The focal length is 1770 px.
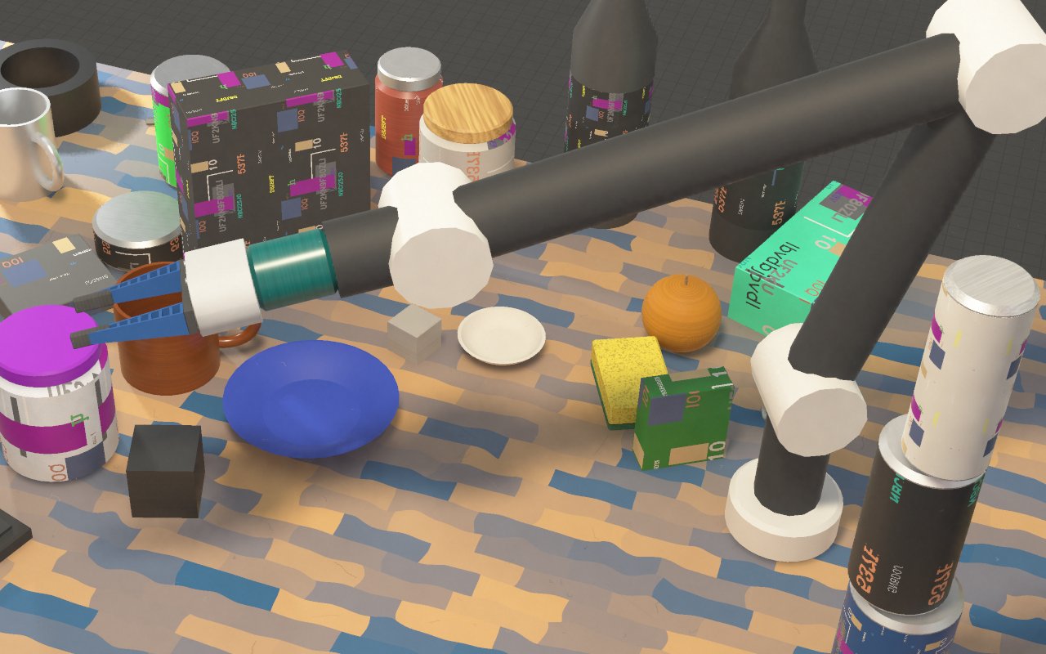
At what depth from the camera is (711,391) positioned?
1.38 metres

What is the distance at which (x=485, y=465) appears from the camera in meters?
1.42

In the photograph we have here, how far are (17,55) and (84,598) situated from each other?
691 millimetres

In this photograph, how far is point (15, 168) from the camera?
5.350ft

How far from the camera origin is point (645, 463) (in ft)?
4.65

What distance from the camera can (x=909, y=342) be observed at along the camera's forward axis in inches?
61.52

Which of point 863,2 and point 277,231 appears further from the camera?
point 863,2

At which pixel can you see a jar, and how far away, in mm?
[54, 396], 1318 mm

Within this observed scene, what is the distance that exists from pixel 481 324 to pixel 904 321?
1.243ft

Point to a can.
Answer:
(138, 230)

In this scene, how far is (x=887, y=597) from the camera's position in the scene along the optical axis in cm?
111.5

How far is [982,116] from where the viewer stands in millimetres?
1113

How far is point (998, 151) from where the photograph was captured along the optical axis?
11.113ft

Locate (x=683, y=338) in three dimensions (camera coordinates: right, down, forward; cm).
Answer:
(13.6, 0.9, 150.1)

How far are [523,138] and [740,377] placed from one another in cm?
187.8

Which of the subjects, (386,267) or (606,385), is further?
(606,385)

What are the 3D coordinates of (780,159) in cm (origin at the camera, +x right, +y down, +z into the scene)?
(16.4, -10.7, 113.3)

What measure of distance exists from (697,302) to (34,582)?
1.904ft
